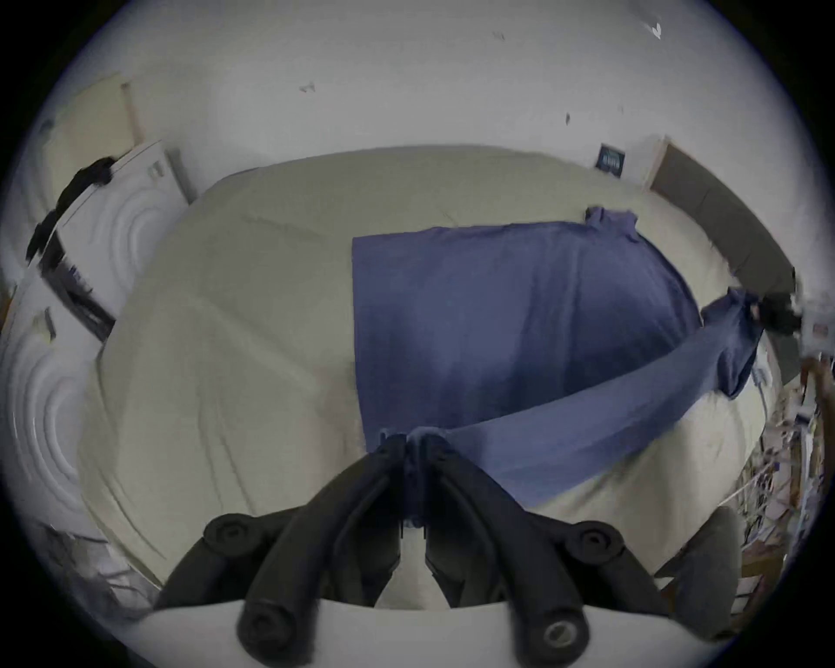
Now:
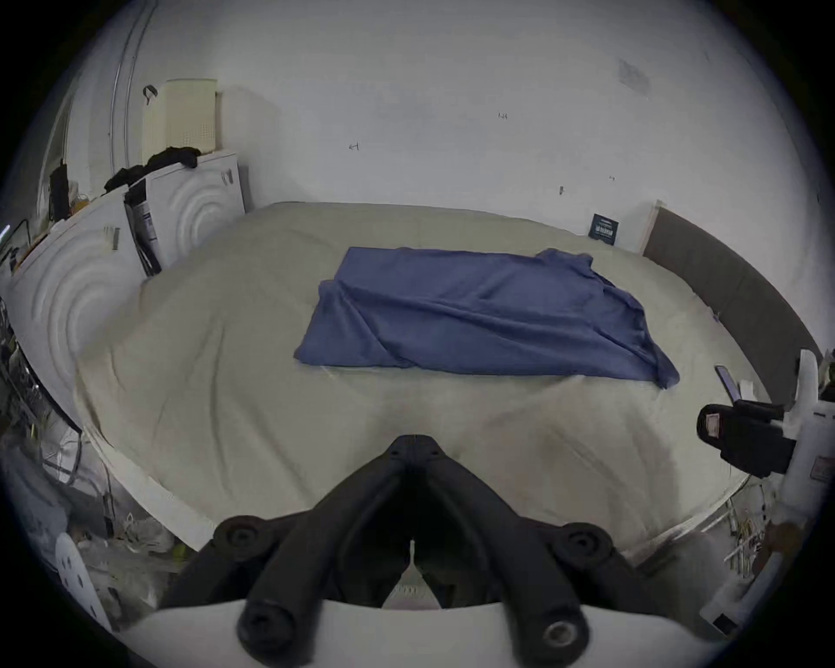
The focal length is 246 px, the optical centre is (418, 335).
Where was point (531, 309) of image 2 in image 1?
[617, 317]
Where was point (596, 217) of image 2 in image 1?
[604, 148]
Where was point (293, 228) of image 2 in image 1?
[255, 215]
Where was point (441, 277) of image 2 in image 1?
[510, 280]
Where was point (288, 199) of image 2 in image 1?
[235, 170]
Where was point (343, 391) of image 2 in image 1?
hidden
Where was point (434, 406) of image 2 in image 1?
[567, 499]
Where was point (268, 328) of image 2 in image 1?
[302, 442]
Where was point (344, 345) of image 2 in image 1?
hidden
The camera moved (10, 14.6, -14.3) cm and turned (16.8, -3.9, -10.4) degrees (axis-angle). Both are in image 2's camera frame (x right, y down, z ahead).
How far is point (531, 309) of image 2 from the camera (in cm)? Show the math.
Match in image 1: (617, 317)
Lens distortion: too large to triangulate
Depth ≈ 38.2 cm
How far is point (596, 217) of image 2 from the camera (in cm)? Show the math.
Match in image 1: (604, 148)
Lens distortion: too large to triangulate
Depth ≈ 95.0 cm
